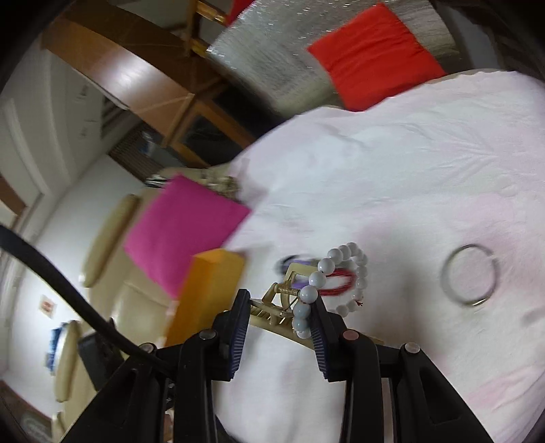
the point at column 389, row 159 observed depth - 29.9 centimeters
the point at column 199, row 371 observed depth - 5.4 centimeters
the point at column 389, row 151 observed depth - 30.6 centimeters
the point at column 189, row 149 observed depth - 102.6 centimeters
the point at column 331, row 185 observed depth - 38.5 centimeters
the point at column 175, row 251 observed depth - 58.3 centimeters
